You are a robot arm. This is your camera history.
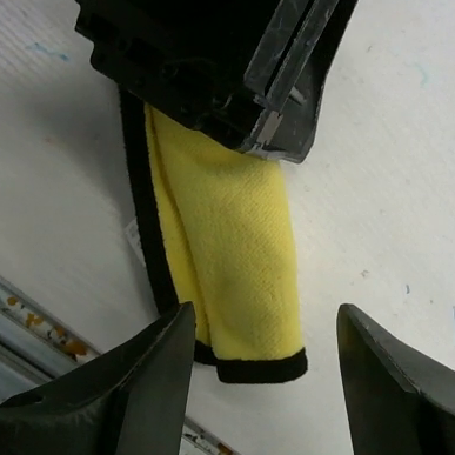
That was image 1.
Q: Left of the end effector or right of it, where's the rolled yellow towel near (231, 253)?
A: left
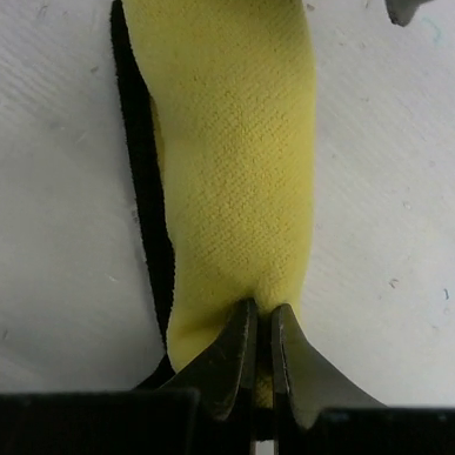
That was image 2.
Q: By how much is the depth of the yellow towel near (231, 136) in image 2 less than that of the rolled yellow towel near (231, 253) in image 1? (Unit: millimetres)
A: 51 mm
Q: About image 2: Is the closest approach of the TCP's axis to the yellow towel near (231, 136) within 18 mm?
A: no
